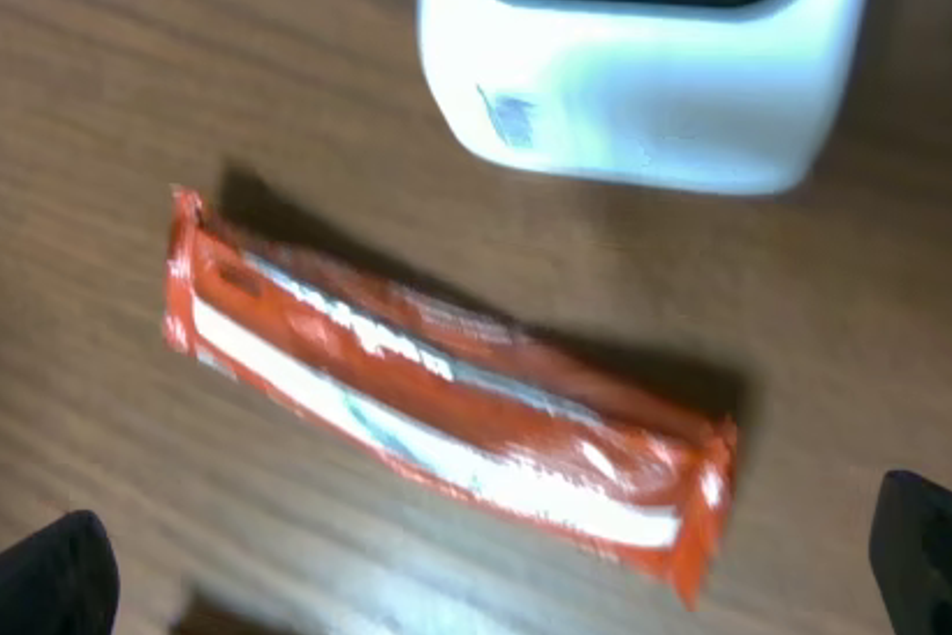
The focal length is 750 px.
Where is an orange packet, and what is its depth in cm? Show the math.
Position in the image: (473, 406)
Edge pixels: (167, 277), (724, 518)
Span in pixels = sqrt((724 - 167)^2 + (518 - 277)^2) = 607 px
True span ≈ 16.2 cm
Distance from the camera = focal length * true span / span in pixels = 750 * 16.2 / 607 = 20.0 cm
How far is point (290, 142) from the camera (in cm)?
23.2
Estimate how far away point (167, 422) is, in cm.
23.5
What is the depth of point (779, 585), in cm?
19.0
